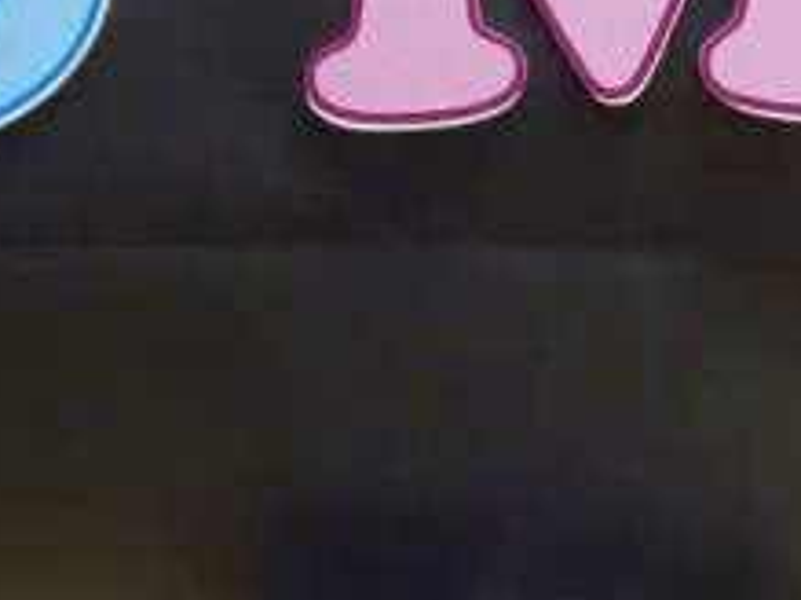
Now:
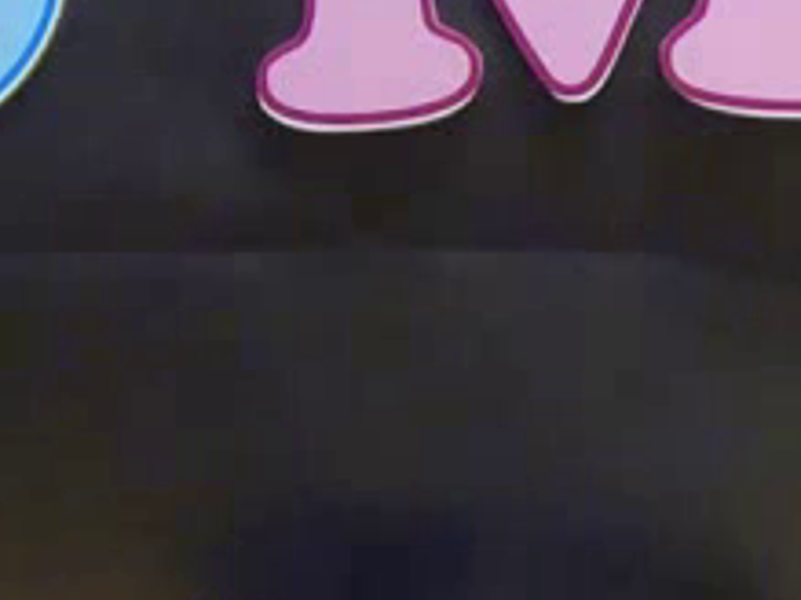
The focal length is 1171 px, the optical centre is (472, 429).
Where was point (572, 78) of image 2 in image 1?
[614, 81]
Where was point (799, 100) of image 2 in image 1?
out of view
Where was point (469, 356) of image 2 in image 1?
[509, 351]
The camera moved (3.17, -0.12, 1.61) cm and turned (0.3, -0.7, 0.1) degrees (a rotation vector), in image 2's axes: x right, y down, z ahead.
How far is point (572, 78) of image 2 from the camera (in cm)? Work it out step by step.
In image 1: (614, 81)
Lens distortion: too large to triangulate
Estimated depth ≈ 60.6 cm
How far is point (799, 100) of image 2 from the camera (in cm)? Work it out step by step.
In image 1: out of view, so can't triangulate
Estimated depth ≈ 59.4 cm
